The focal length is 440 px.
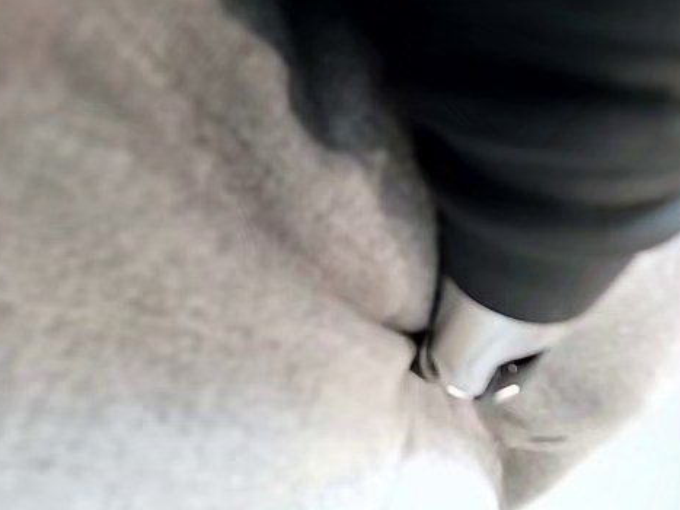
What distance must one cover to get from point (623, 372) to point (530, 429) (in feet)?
0.083

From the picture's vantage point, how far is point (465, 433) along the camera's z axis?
102 mm

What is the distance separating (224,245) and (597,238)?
0.055m

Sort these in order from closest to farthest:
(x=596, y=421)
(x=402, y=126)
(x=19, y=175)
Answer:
(x=19, y=175), (x=402, y=126), (x=596, y=421)

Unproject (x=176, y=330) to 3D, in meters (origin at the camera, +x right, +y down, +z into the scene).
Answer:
(-0.022, 0.010, 0.060)

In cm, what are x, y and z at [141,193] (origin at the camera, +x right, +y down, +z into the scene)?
(-2.6, -0.8, 6.0)

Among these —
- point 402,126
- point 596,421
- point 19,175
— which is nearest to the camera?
point 19,175

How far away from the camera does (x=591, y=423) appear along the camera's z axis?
0.321 ft

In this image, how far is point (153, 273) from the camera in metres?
0.059

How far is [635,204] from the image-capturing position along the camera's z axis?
0.064 metres

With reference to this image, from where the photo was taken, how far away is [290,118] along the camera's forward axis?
0.069m

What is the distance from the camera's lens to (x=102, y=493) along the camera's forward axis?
5.2 centimetres

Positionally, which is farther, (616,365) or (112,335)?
(616,365)

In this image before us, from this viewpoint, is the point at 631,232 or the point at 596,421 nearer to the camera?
the point at 631,232

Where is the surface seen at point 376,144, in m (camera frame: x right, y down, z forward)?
(0.006, -0.018, 0.073)

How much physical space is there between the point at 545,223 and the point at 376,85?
0.033 meters

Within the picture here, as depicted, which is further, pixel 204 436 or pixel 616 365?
pixel 616 365

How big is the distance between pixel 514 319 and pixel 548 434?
0.043 m

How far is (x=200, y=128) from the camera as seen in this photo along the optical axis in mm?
64

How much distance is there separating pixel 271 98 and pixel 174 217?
0.91 inches

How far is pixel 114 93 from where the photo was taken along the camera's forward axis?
58mm

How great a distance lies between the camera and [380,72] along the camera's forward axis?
70mm
